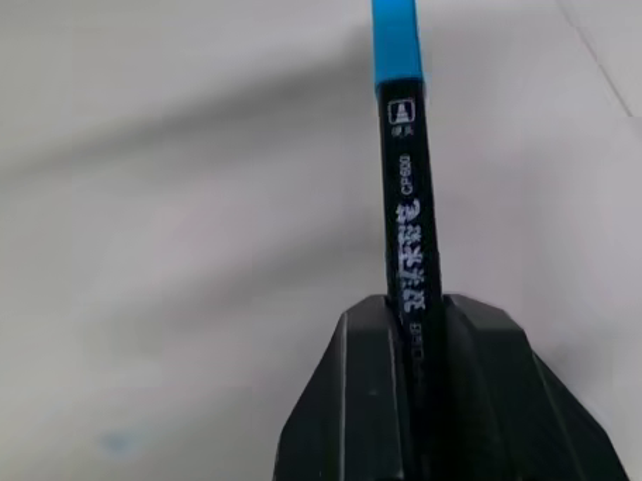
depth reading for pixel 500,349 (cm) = 7
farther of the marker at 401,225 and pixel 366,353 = marker at 401,225
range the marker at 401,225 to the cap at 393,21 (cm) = 5
